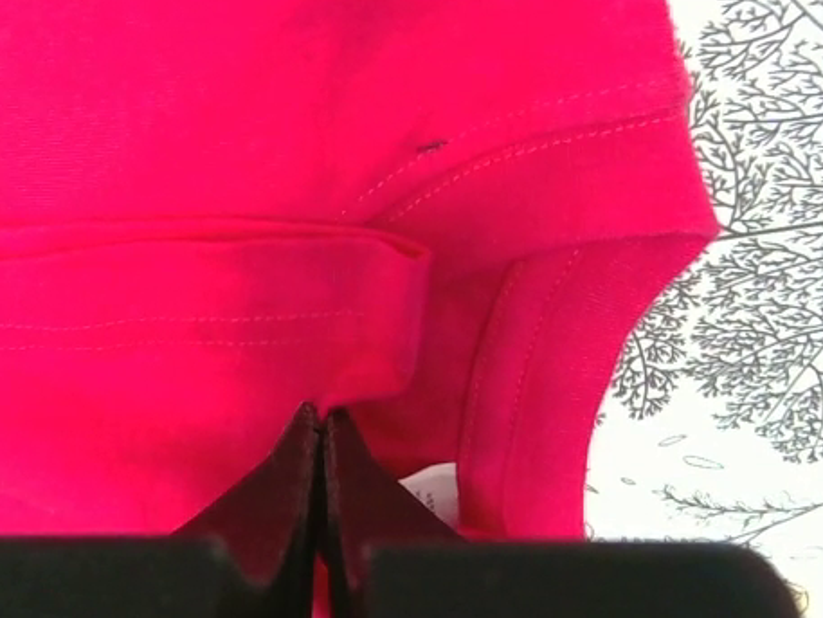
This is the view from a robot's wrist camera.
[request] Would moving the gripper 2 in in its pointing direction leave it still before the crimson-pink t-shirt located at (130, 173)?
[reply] No.
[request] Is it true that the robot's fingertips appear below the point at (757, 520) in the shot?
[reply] No.
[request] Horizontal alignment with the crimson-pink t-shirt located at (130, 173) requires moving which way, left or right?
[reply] Left.
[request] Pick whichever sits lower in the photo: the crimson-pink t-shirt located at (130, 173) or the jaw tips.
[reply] The jaw tips.
